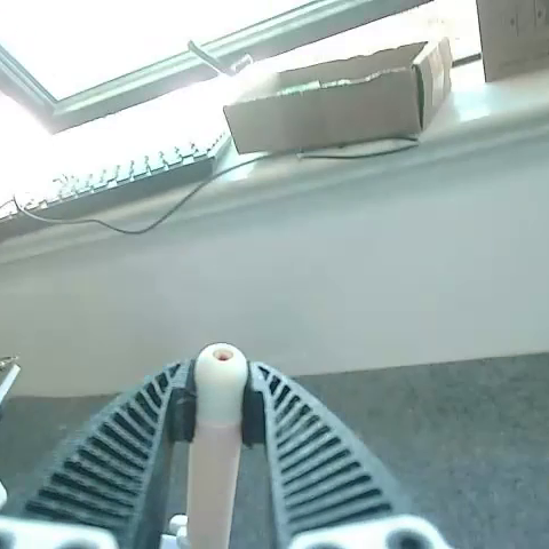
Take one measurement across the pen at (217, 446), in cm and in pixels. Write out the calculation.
Real size: about 1.2 cm
Edges: (191, 444), (240, 448)
Apparent size = sqrt((240 - 191)^2 + (448 - 444)^2) = 49 px
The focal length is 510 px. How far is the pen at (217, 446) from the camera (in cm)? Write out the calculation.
Depth = focal length * real size / apparent size = 510 * 1.2 / 49 = 12.5 cm
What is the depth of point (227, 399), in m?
0.124
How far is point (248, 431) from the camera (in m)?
0.124
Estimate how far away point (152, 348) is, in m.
0.680
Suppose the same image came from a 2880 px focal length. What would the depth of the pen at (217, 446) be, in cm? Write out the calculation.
Depth = focal length * real size / apparent size = 2880 * 1.2 / 49 = 70.5 cm
